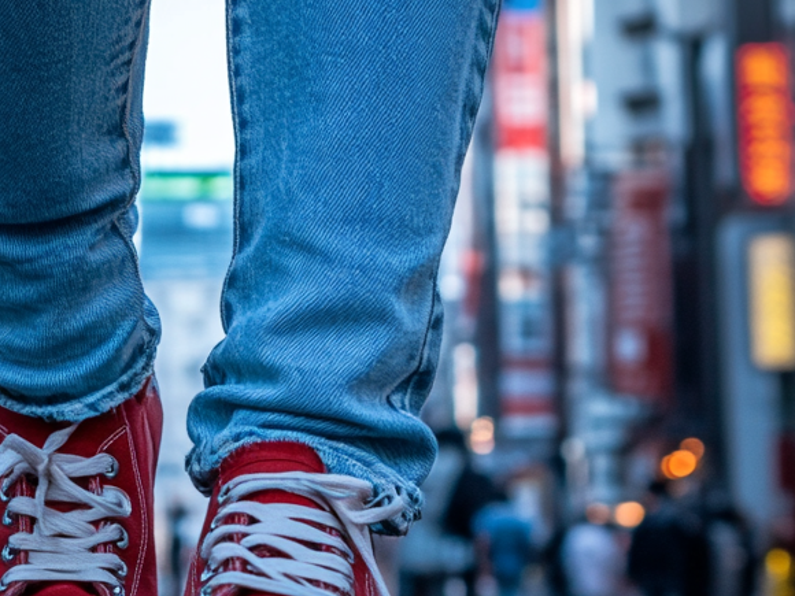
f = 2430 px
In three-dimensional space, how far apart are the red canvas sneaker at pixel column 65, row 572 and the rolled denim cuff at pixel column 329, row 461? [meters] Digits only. 0.17
